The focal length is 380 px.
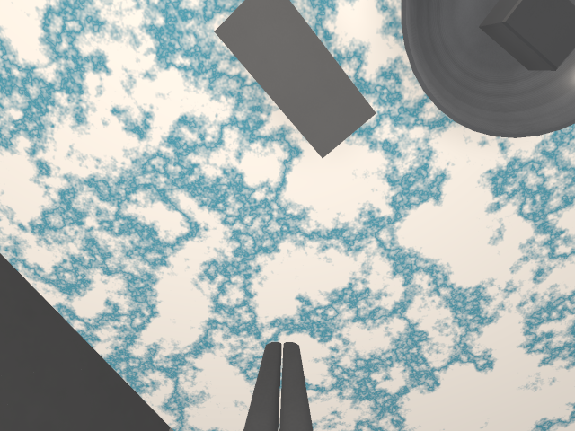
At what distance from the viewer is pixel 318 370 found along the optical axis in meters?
0.39

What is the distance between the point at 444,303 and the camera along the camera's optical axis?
1.199ft

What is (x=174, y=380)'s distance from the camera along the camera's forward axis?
1.297ft

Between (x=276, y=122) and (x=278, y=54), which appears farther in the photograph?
(x=276, y=122)

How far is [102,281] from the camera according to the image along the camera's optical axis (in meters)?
0.35

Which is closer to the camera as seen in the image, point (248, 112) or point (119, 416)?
point (248, 112)

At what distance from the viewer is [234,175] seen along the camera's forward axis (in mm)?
318

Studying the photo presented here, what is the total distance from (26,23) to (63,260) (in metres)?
0.19

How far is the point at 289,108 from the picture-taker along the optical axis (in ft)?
0.77

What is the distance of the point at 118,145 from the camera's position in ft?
1.01

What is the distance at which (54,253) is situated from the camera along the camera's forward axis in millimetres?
341

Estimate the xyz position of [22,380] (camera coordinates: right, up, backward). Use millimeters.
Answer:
(-460, -286, -665)

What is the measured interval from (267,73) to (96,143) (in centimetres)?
16.4

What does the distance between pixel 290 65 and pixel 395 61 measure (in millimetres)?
104

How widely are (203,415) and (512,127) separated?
1.310 ft

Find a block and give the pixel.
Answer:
[296, 71]

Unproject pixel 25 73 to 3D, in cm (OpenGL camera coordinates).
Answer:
(-19.6, 10.6, -28.7)

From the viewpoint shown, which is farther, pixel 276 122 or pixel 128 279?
pixel 128 279
